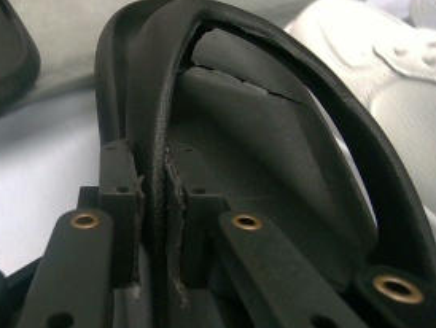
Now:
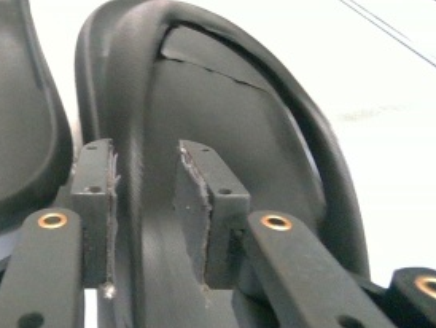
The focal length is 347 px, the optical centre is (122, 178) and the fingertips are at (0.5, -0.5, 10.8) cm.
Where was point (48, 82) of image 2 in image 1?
[14, 14]
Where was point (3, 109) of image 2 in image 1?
out of view
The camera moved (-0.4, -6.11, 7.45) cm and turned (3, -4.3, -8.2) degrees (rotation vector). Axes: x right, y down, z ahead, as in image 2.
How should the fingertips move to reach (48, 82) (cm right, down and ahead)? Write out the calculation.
In image 1: (14, 14)
Lens distortion: small
With the camera's turn undone = (14, 14) rotated by (-3, 4.3, 8.2) degrees = (66, 27)
Parallax in y = 27 − 82 = -55 px
Pixels from centre = 27 − 178 = -151 px
Depth = (focal length × move down − pixels from centre × move ahead) ÷ parallax = (347 × (-6.11) − (-151) × 7.45) ÷ (-55) = (-2120.17 − (-1124.95)) ÷ (-55) = -995.22 ÷ (-55) = 18.1 cm
Right of the camera = (x − centre x) × depth ÷ focal length = (48 − 122) × 18.1 ÷ 347 = -3.9 cm
Down from the camera = (y − centre y) × depth ÷ focal length = (82 − 178) × 18.1 ÷ 347 = -5.0 cm
From the fingertips = (right, down, depth) − fingertips = (-3.9, -5.0, 18.1) − (0.5, -0.5, 10.8) = (-4.4, -4.5, 7.3) cm
Is that point where the fingertips would close? no
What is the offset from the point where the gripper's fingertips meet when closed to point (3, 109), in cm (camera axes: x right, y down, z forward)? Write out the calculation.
In image 1: out of view, so can't triangulate
Depth ≈ 16.1 cm
Right of the camera = (x − centre x) × depth ÷ focal length = (3 − 122) × 16.1 ÷ 347 = -5.5 cm
Down from the camera = (y − centre y) × depth ÷ focal length = (109 − 178) × 16.1 ÷ 347 = -3.2 cm
From the fingertips = (right, down, depth) − fingertips = (-5.5, -3.2, 16.1) − (0.5, -0.5, 10.8) = (-6.0, -2.7, 5.3) cm
Is that point where the fingertips would close? no
